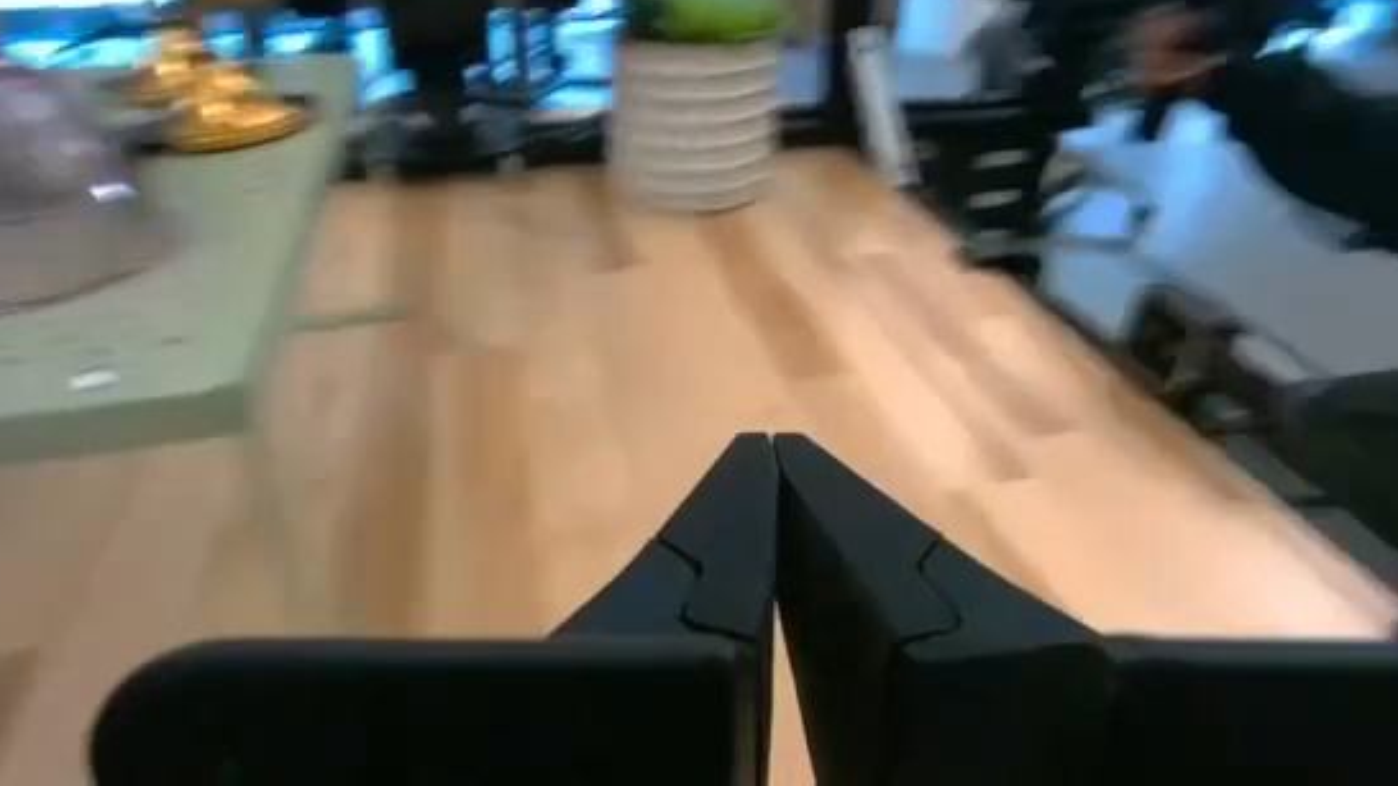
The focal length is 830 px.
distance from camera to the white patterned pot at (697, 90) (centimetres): 60.0
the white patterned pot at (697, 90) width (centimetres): 12.9
